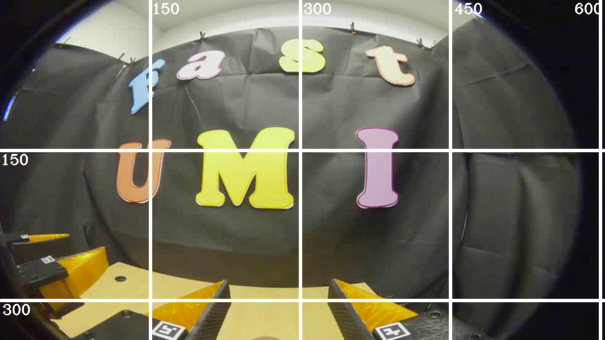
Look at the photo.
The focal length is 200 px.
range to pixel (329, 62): 77 centimeters
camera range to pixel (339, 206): 64 centimeters
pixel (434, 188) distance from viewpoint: 66 centimeters
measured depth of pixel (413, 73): 75 centimeters
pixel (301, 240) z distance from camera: 62 centimeters
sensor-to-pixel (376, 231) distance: 64 centimeters
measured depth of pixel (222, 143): 67 centimeters
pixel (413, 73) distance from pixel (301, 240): 99 centimeters
